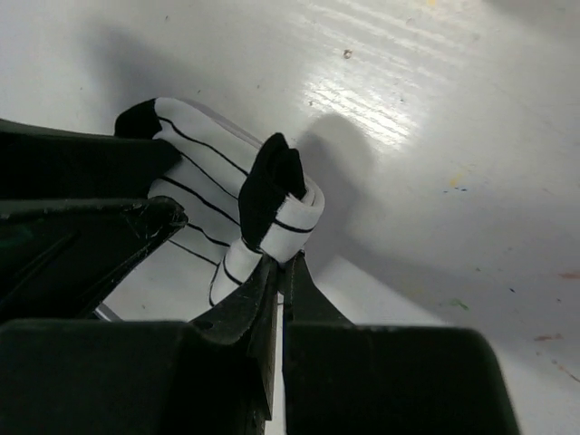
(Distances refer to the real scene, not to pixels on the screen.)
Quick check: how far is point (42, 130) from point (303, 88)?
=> Approximately 5 in.
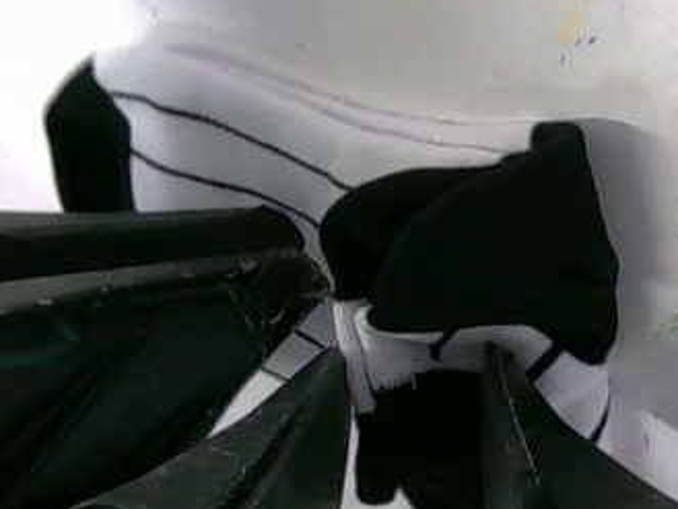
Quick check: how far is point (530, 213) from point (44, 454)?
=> Approximately 4 in.
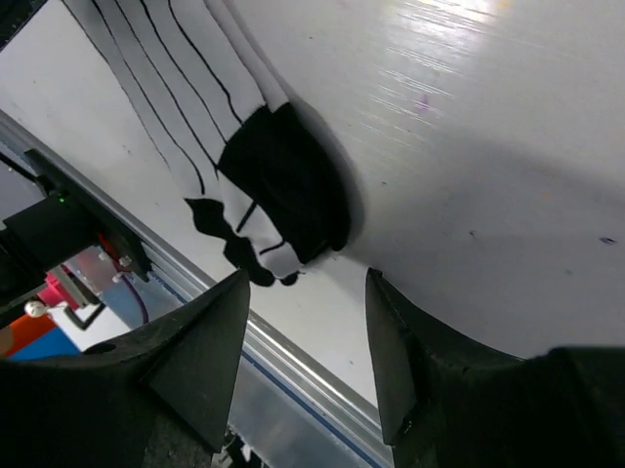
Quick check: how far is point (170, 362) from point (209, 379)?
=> Approximately 1 in.
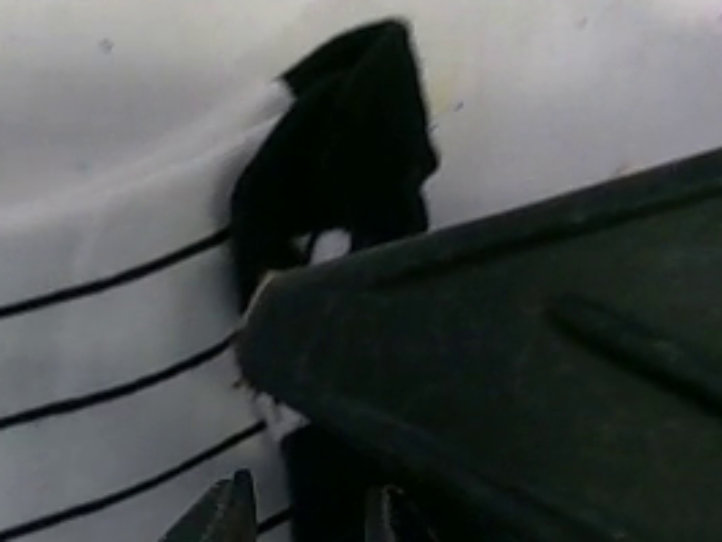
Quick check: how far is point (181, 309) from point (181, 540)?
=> Approximately 2 in.
